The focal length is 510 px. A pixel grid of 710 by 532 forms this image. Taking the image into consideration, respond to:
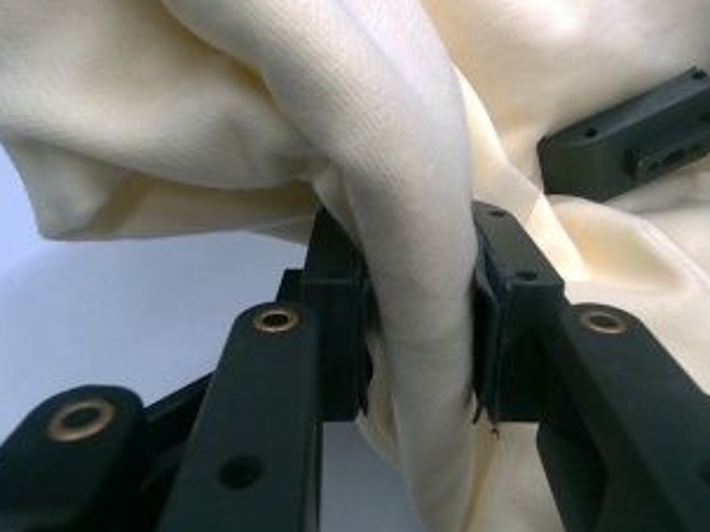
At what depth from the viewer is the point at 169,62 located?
79mm

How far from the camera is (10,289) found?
0.512 feet

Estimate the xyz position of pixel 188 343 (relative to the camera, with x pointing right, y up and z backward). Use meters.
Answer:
(-0.049, -0.023, -0.151)

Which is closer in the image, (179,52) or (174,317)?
(179,52)

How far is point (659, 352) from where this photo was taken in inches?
2.60

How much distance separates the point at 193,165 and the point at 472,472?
0.073 metres

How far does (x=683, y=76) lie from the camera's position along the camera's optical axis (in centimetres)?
11.4

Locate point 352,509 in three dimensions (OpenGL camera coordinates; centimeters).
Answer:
(0.0, -6.1, -12.7)

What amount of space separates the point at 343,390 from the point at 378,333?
1.2 centimetres

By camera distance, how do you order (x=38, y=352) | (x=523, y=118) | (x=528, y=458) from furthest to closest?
(x=38, y=352) > (x=523, y=118) > (x=528, y=458)

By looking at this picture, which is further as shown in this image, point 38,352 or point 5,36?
point 38,352

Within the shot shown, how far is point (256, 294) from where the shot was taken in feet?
0.542

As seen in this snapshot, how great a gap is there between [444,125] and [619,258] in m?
0.050

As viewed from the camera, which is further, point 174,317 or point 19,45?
point 174,317

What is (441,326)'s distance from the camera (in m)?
0.084

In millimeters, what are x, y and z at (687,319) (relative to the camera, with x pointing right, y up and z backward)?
(63, -10, -93)

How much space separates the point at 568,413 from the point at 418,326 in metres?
0.026

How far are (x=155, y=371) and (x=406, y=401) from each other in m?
0.085

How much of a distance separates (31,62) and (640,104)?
113 millimetres

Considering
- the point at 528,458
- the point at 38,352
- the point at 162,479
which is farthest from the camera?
the point at 38,352

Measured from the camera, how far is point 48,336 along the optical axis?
0.148 metres

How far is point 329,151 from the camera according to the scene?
0.249 ft

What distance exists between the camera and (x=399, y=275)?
8.0 centimetres
